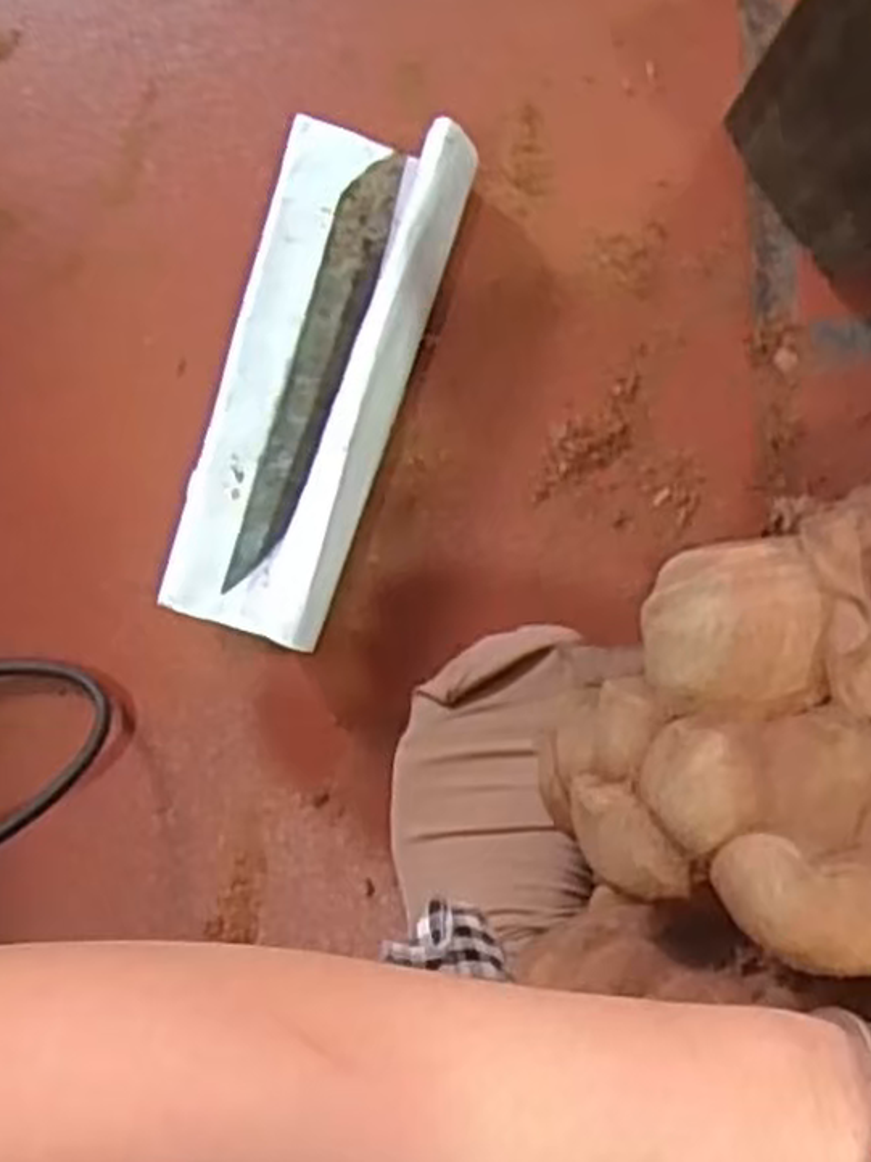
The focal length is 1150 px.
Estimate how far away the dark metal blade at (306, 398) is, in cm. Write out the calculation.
Edge pixels: (382, 158), (257, 568)
Actual size ≈ 18.0 cm
Size in the image = √((382 − 257)² + (568 − 158)²) = 429 px
Depth = focal length × actual size ÷ size in the image = 1150 × 18.0 ÷ 429 = 48.3 cm
